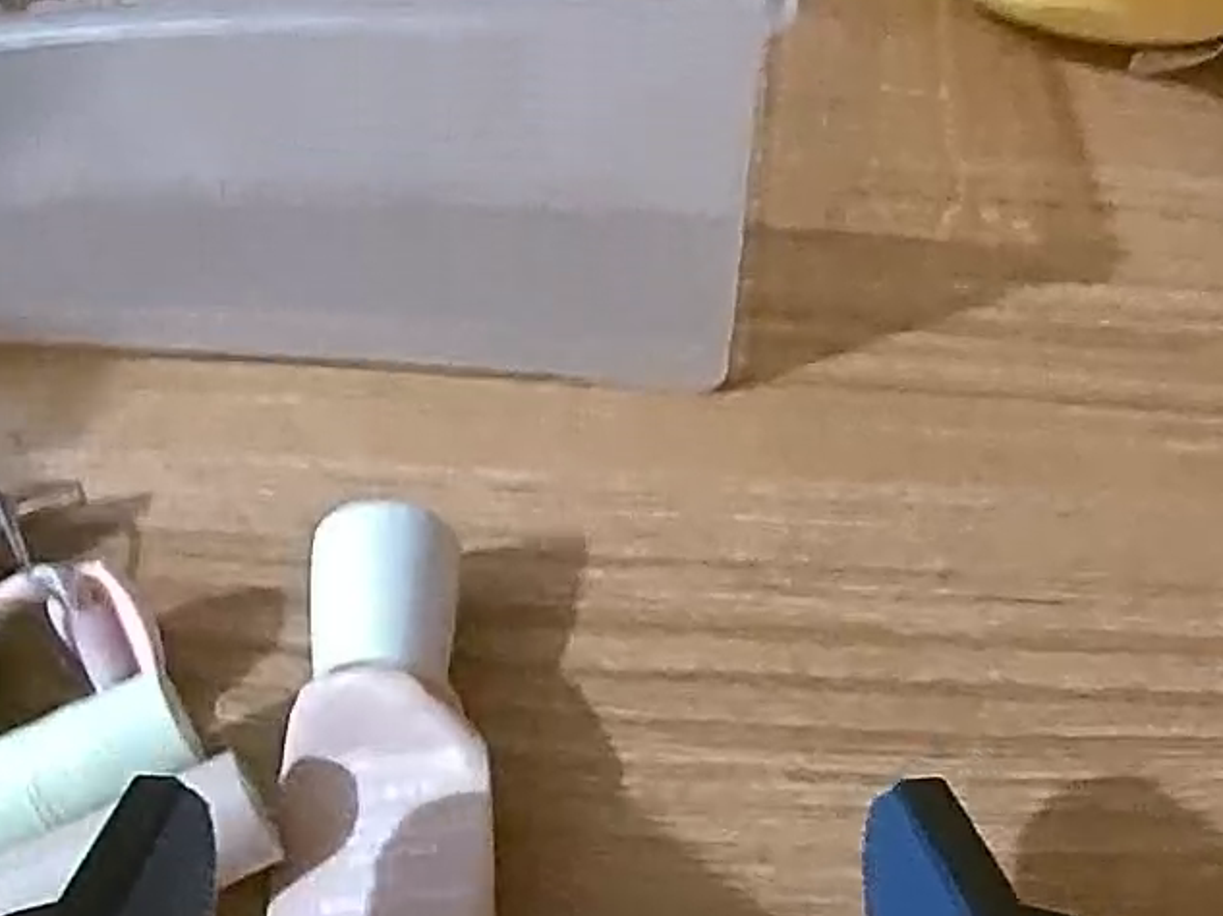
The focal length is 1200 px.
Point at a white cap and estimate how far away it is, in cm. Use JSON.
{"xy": [385, 559], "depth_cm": 16.0}
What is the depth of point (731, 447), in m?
0.195
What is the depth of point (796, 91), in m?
0.265
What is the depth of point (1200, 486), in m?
0.180
